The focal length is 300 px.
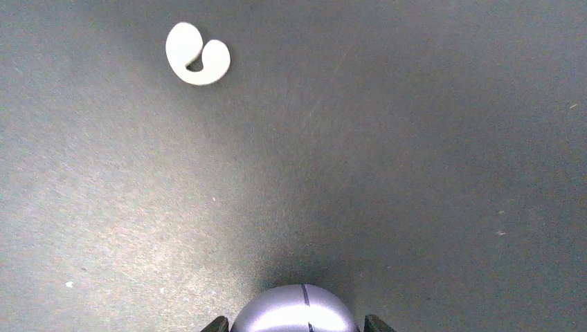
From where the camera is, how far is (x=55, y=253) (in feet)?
0.445

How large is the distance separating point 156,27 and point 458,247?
0.179 meters

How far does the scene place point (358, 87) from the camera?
5.69 inches

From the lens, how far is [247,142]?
14.1 centimetres

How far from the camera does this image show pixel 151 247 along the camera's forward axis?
13.7 centimetres

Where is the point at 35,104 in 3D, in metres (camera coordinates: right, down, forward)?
(-0.120, -0.030, 0.140)

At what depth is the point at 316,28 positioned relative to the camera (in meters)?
0.146

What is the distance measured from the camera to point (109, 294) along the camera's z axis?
13.5 cm

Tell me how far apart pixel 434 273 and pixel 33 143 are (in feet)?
0.648

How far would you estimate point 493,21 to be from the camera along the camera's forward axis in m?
0.149

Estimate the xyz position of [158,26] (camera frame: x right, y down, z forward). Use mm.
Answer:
(-64, -68, 144)

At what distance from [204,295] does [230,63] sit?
4.29 inches

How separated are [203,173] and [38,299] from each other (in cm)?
9.3

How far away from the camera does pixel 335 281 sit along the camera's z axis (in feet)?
0.454

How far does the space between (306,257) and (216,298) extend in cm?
4.5

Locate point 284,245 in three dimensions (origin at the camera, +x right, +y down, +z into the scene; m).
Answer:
(-0.003, 0.036, 0.139)

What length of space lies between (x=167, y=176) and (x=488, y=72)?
0.537ft

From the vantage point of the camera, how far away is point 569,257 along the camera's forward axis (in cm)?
14.3
